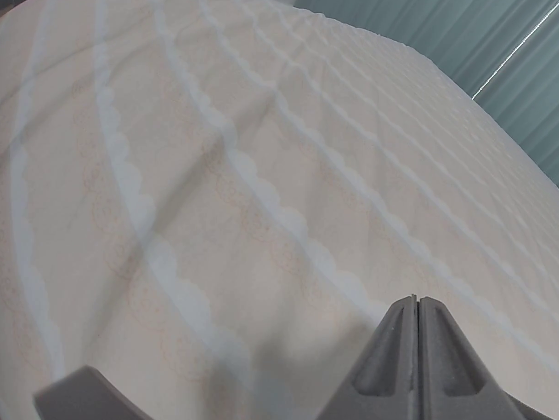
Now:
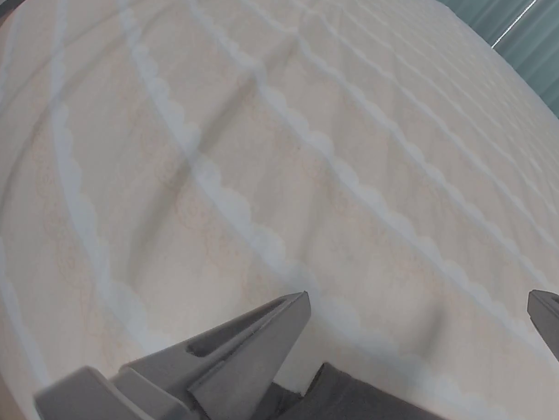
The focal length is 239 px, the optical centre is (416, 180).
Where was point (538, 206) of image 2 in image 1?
[528, 268]
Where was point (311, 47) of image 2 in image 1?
[289, 104]
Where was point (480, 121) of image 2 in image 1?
[465, 181]
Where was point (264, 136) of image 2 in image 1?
[228, 215]
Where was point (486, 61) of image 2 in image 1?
[468, 115]
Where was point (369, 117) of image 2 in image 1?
[348, 188]
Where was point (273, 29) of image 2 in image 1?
[250, 82]
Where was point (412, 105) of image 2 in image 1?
[395, 170]
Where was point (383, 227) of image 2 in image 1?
[364, 321]
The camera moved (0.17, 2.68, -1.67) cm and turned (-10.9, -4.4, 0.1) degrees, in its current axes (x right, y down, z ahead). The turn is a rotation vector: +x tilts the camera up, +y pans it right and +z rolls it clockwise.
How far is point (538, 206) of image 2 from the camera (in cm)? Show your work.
Match in image 1: (528, 268)
Lens distortion: too large to triangulate
Depth by eye: about 33.3 cm
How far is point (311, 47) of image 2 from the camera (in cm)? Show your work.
Match in image 1: (289, 104)
Lens distortion: too large to triangulate
Depth by eye: about 23.1 cm
